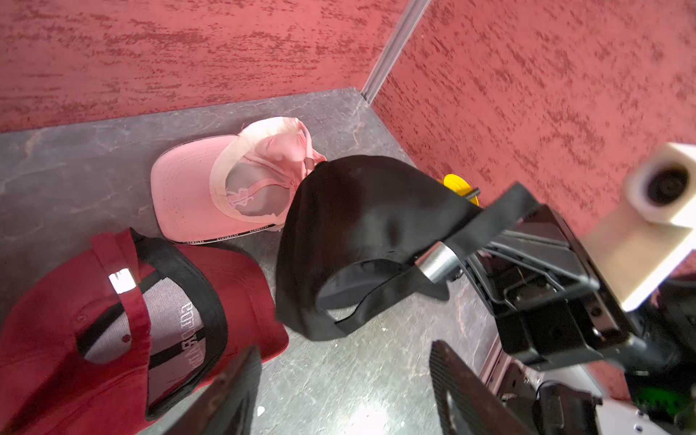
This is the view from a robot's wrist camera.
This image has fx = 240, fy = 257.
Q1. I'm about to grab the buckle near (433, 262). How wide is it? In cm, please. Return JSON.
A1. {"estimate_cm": 2.1}

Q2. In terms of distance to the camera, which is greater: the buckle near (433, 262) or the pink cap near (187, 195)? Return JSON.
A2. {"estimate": "pink cap"}

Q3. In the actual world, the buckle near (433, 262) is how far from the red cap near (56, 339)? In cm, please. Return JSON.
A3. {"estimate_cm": 32.4}

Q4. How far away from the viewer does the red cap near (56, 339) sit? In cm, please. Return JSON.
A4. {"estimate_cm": 21.5}

